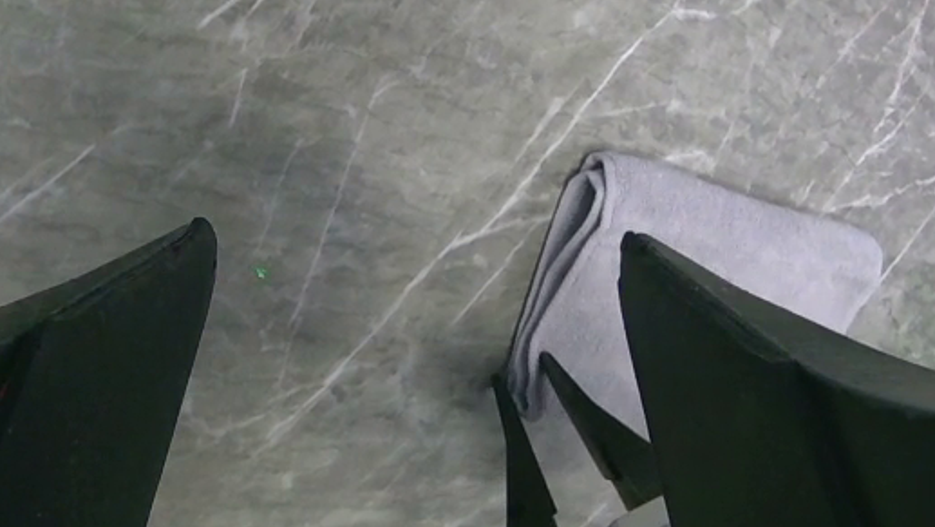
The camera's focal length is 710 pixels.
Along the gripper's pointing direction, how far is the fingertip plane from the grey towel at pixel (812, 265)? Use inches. Measured along the approach axis, the fingertips are short of the grey towel at pixel (812, 265) by 5in.
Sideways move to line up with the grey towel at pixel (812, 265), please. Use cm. The horizontal offset in the image from the tool tip to the grey towel at pixel (812, 265) is 22cm to the right.
